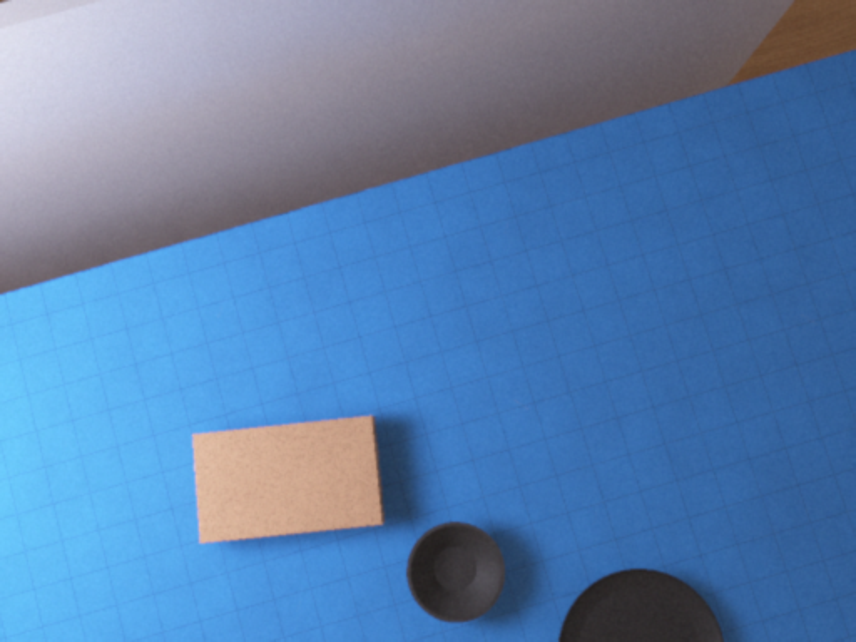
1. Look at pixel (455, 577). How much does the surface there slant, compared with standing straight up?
approx. 90°
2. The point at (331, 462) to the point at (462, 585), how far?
approx. 170 mm
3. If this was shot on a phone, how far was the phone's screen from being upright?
approx. 83°
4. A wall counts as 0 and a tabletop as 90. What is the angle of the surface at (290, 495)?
approx. 90°
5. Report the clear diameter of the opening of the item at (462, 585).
approx. 83 mm
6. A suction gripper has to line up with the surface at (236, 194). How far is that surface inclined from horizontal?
approx. 90°
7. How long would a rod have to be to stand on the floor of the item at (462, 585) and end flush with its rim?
approx. 24 mm
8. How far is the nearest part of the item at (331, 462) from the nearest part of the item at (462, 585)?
approx. 34 mm
